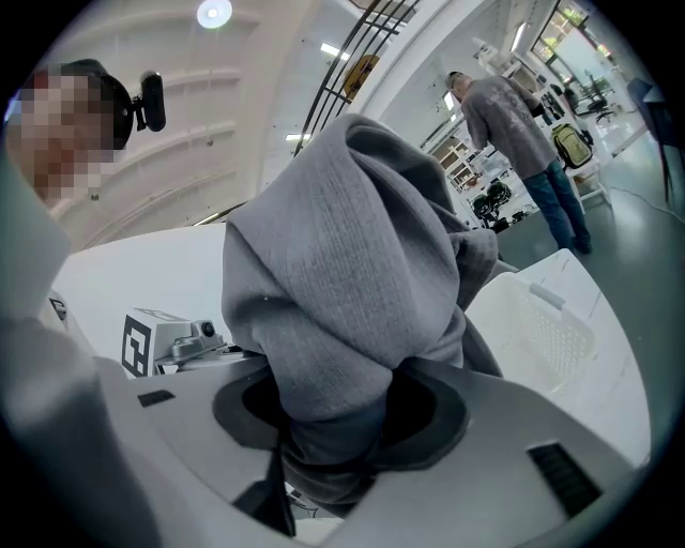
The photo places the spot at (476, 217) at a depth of six feet.
